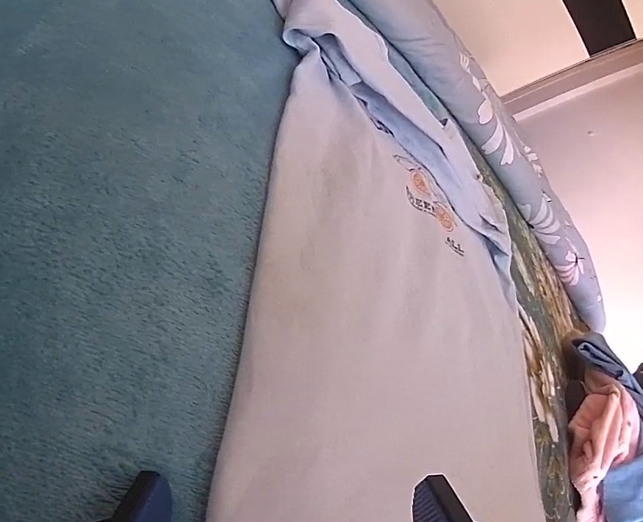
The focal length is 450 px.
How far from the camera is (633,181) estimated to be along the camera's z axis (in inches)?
98.19

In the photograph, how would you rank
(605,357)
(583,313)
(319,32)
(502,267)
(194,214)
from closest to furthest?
1. (194,214)
2. (319,32)
3. (502,267)
4. (605,357)
5. (583,313)

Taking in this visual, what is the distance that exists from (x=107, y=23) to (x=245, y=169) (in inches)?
3.73

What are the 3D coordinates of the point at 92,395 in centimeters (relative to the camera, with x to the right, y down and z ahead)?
(-5.7, 3.2, 9.8)

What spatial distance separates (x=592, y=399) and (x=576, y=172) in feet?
9.401

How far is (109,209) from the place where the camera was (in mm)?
128

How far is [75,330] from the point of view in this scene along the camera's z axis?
10.3 cm

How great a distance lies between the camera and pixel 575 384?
60.3 centimetres

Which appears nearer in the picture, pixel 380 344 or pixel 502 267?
pixel 380 344

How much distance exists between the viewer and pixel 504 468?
27.9cm

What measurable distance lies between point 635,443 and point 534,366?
243mm

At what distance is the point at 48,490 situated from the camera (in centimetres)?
7.8

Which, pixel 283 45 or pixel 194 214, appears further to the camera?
pixel 283 45

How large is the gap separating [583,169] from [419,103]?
3.073 meters

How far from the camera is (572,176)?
9.415ft

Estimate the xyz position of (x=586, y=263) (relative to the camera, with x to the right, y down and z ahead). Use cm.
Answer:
(74.7, -3.1, 112.3)

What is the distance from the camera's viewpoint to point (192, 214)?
156 millimetres

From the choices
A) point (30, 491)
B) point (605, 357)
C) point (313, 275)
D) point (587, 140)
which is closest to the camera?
point (30, 491)

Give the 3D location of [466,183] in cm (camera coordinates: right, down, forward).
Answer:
(14.6, -8.4, 44.1)

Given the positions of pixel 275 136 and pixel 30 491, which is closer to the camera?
pixel 30 491

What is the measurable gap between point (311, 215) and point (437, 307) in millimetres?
117

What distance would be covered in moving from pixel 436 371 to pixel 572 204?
10.019 feet

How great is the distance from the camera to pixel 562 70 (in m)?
1.831
